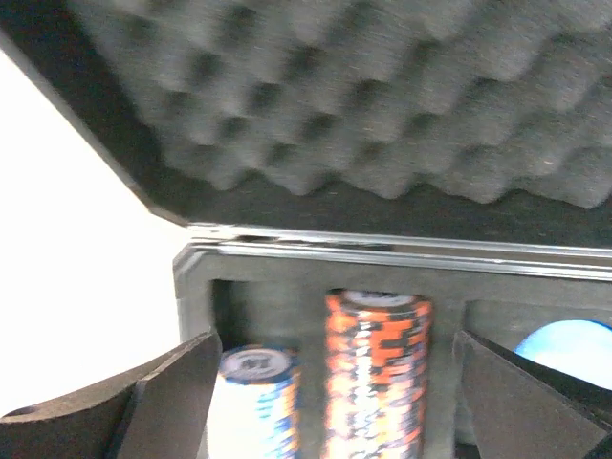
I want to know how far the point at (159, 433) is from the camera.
3.9 inches.
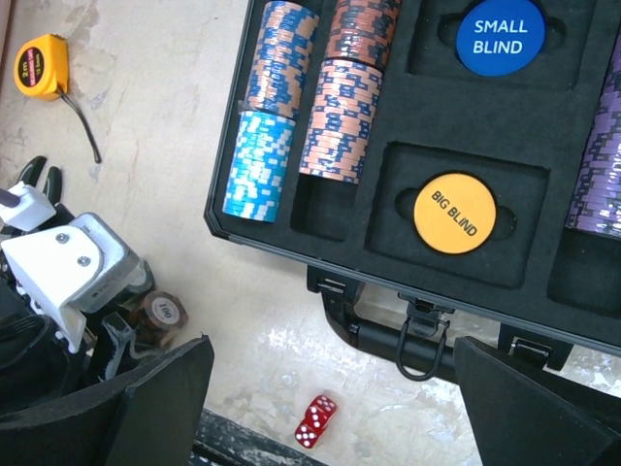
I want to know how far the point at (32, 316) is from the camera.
10.2 inches.
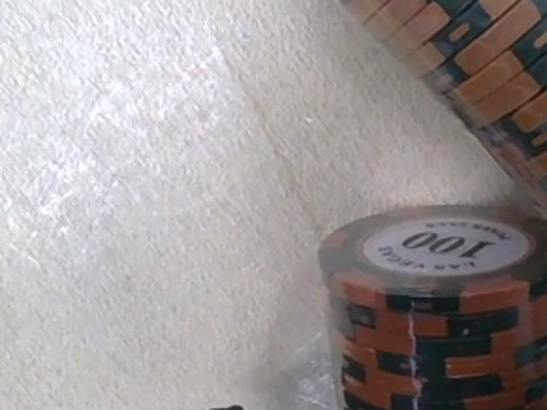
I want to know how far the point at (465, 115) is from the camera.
4.3 inches.
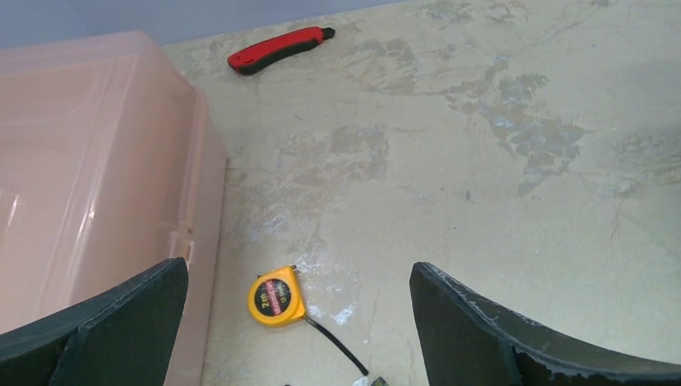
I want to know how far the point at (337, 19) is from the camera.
25.1 inches.
